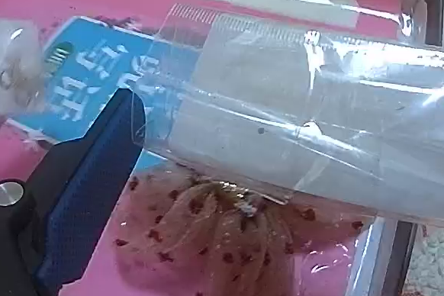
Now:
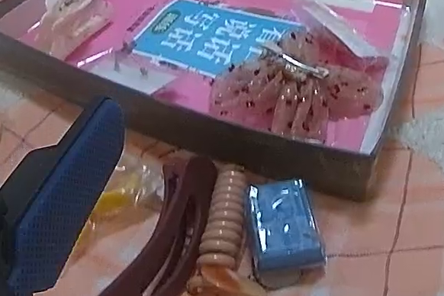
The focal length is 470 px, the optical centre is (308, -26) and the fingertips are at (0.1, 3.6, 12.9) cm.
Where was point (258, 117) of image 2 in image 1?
[181, 270]
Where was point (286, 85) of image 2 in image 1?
[224, 217]
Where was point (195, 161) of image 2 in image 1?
out of view
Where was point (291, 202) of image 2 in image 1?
out of view
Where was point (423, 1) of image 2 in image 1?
[434, 14]
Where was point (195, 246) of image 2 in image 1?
out of view
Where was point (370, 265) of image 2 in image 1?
out of view
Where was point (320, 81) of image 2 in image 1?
[280, 209]
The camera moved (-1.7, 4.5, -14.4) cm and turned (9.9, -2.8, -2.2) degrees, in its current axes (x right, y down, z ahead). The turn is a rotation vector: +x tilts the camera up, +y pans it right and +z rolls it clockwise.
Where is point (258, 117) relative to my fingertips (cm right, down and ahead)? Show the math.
In image 1: (181, 270)
Lens distortion: too large to triangulate
Estimated depth ≈ 26.7 cm
Right of the camera ≈ -3.0 cm
Down from the camera ≈ 8.4 cm
From the fingertips = (right, down, depth) − fingertips = (-3.0, 8.4, 26.7) − (0.1, 3.6, 12.9) = (-3.1, 4.8, 13.8) cm
If I closed now, would that point be between the fingertips? no
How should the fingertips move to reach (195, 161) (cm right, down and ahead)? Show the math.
In image 1: out of view, so can't triangulate
Estimated depth ≈ 22.1 cm
Right of the camera ≈ -5.7 cm
Down from the camera ≈ 9.5 cm
From the fingertips = (right, down, depth) − fingertips = (-5.7, 9.5, 22.1) − (0.1, 3.6, 12.9) = (-5.8, 5.9, 9.2) cm
If I closed now, would that point be between the fingertips? no
